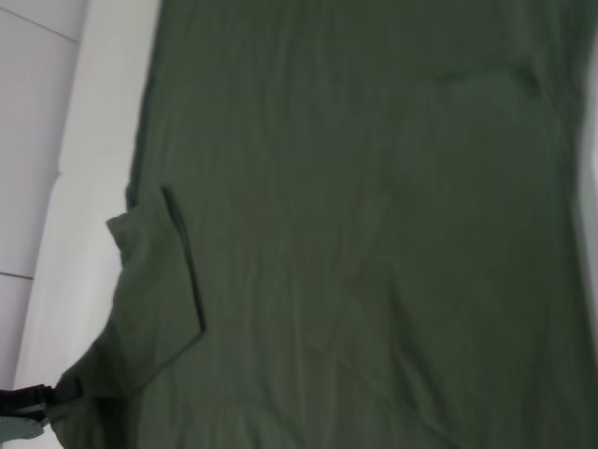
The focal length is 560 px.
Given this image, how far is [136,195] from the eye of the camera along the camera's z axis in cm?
63.8

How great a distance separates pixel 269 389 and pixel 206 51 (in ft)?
1.195

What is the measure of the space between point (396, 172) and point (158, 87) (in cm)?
40.5

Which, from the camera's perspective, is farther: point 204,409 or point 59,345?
point 59,345

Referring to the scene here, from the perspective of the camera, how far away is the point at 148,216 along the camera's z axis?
1.933 ft

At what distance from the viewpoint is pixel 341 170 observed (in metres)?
0.396

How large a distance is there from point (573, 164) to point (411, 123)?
110 mm

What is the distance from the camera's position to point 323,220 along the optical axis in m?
0.399

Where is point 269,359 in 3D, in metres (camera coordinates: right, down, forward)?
(-0.025, 0.096, 0.409)

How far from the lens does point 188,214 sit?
54.7 cm

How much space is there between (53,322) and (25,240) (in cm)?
19.7

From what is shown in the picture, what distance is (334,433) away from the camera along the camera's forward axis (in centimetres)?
34.7

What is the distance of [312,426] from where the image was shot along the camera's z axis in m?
0.362

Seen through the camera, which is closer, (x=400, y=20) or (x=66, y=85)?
(x=400, y=20)

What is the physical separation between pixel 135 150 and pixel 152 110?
0.169 feet

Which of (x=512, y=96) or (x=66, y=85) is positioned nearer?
(x=512, y=96)

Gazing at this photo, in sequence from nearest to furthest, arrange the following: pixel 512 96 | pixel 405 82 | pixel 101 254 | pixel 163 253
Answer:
pixel 512 96, pixel 405 82, pixel 163 253, pixel 101 254

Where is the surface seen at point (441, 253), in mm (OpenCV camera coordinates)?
(77, 15, 317)

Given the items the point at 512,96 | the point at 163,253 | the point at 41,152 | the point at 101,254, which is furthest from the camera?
the point at 41,152

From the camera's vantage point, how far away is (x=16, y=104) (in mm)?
880

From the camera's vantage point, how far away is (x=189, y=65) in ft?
2.023

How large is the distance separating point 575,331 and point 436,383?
0.252ft

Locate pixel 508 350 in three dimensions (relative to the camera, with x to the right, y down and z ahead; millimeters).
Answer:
(99, 60, 276)
